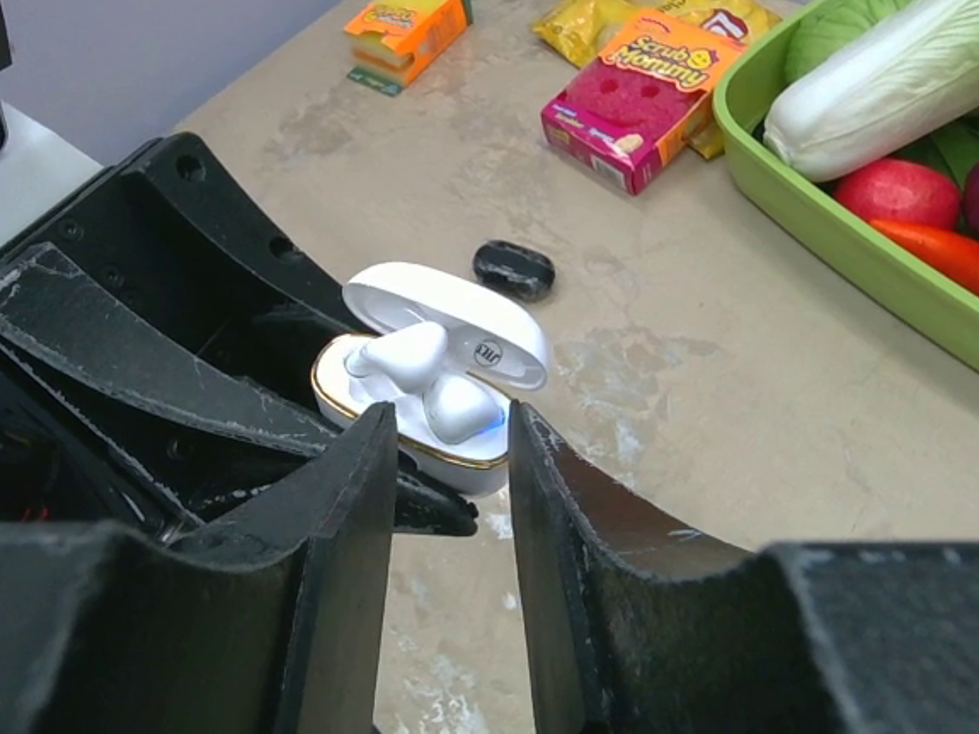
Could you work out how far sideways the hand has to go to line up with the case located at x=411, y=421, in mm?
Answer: Left by 9 mm.
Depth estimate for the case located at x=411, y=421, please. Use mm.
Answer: 152 mm.
